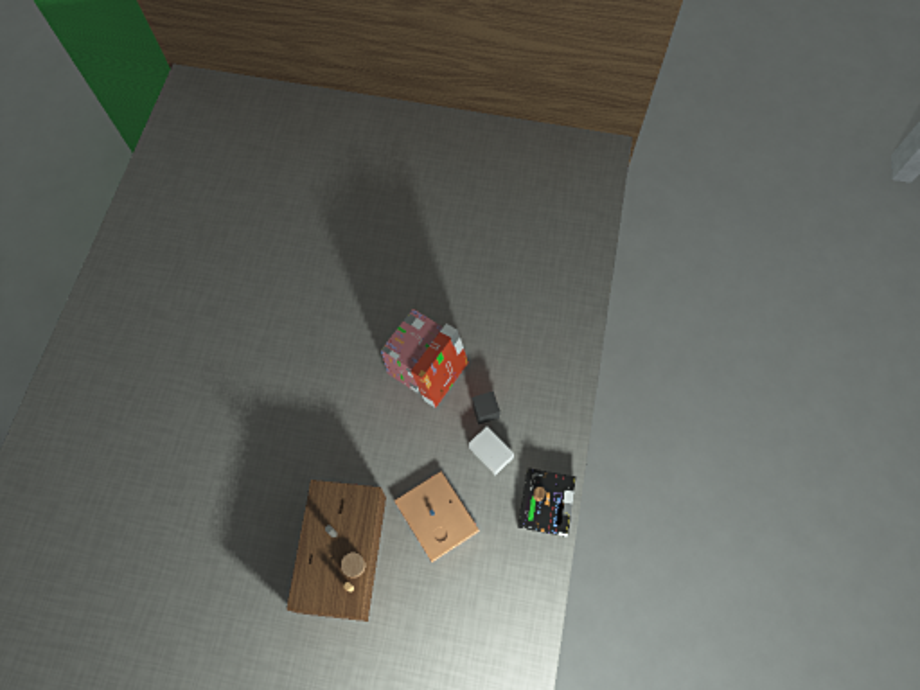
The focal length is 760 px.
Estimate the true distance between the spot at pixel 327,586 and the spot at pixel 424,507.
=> 7.3 in
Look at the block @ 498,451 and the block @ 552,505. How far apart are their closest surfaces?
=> 1.2 in
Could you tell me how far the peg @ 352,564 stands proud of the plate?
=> 0.6 in
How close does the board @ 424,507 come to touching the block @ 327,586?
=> 0.6 in
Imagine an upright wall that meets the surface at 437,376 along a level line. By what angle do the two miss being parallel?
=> 11°
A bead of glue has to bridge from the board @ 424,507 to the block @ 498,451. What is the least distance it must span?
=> 2.3 in
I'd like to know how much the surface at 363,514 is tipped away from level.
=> 0°
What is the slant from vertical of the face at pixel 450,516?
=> 89°
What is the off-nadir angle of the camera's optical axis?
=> 23°
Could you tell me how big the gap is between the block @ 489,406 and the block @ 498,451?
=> 0.6 in
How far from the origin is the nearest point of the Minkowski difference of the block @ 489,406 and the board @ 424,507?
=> 3.9 in
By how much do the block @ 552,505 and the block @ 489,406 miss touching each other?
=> 3.8 in
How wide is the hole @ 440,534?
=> 0.9 in
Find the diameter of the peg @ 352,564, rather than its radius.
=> 1.3 in
